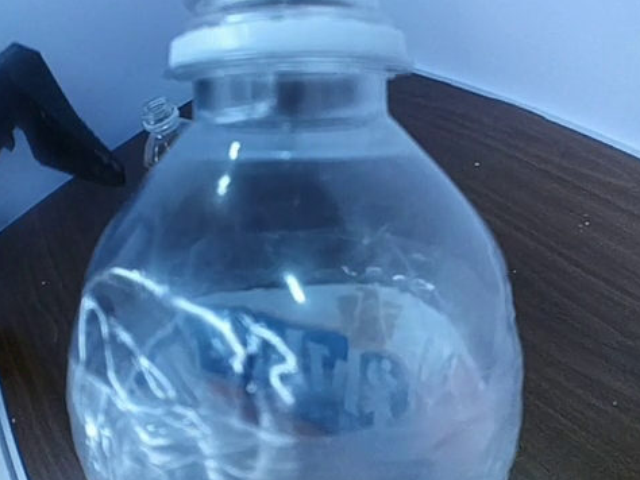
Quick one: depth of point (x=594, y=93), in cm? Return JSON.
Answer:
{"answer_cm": 47.1}
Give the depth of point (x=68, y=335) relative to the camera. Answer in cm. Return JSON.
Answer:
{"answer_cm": 43.9}
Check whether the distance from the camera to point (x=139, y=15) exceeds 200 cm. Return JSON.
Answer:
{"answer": false}
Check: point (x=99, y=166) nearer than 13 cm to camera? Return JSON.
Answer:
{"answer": false}
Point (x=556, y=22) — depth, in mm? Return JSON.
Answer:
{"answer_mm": 453}
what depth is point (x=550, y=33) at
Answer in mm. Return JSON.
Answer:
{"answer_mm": 468}
